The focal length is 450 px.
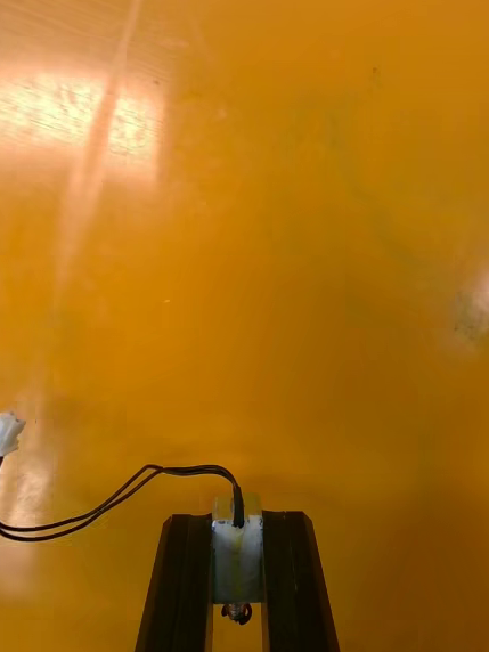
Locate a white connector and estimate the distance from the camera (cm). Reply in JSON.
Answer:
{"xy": [5, 433], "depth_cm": 11.4}

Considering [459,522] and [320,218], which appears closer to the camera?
[320,218]

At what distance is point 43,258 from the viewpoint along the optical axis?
104 millimetres

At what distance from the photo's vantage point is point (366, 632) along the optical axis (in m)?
0.138

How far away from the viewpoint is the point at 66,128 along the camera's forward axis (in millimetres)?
97

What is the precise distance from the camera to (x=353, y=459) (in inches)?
4.81

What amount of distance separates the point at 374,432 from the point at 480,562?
0.057m

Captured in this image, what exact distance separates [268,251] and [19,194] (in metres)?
0.058

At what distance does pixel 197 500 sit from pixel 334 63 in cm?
11.3

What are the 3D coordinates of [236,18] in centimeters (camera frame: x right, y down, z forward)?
(-0.2, -6.6, 9.4)

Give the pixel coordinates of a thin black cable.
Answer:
(95, 513)

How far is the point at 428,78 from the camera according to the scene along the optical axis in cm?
9.9

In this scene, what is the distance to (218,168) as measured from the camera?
0.101m

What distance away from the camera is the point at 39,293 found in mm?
106

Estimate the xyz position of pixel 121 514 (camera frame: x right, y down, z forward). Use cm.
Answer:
(-3.4, 5.1, 12.2)

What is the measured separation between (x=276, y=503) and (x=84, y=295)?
0.247ft

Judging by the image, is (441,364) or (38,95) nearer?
(38,95)

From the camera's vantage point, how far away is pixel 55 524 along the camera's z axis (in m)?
0.122
